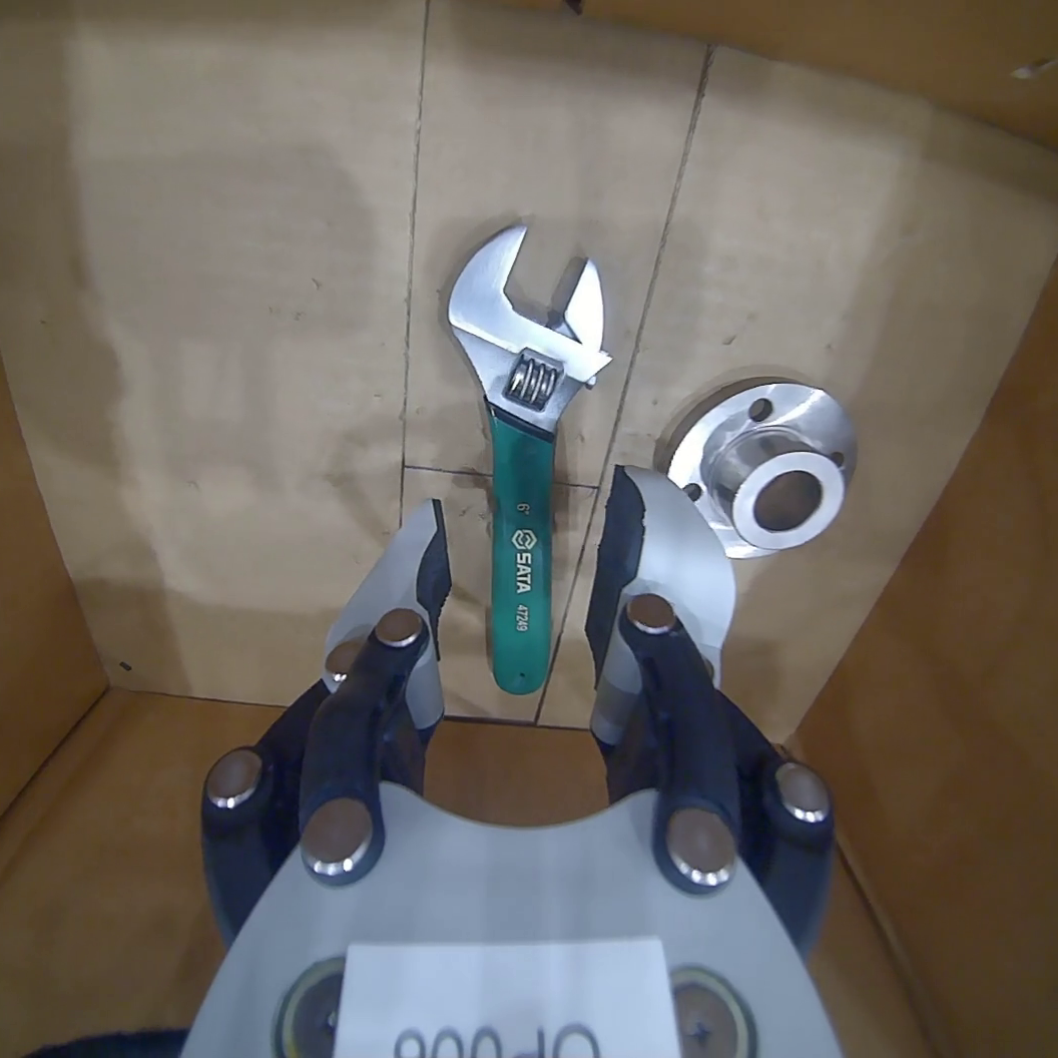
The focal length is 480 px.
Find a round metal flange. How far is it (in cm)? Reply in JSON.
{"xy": [763, 461], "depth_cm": 12.1}
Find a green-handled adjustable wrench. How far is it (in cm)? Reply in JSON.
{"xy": [528, 365], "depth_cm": 12.3}
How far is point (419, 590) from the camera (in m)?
0.101
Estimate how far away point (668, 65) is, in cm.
9.8
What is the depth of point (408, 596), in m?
0.098
